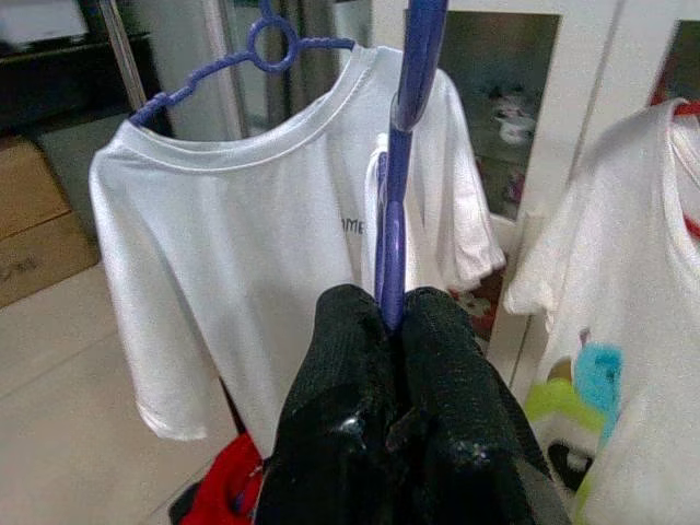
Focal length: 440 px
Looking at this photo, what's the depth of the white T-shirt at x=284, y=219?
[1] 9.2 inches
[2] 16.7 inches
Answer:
[2]
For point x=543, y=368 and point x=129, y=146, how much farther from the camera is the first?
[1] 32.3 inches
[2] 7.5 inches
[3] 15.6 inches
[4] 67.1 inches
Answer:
[2]
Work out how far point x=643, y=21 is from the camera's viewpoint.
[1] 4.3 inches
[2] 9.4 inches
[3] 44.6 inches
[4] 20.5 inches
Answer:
[4]
